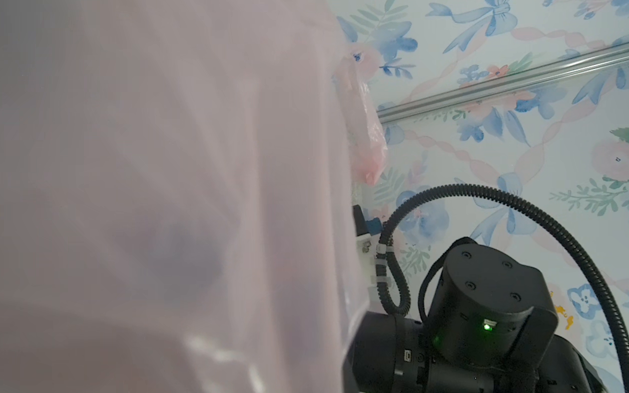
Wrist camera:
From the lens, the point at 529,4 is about 0.617m away.
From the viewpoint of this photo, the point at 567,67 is 0.759m away.
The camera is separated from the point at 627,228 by 0.670m.
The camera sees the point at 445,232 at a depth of 0.844m.
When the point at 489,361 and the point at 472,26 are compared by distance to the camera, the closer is the point at 489,361.
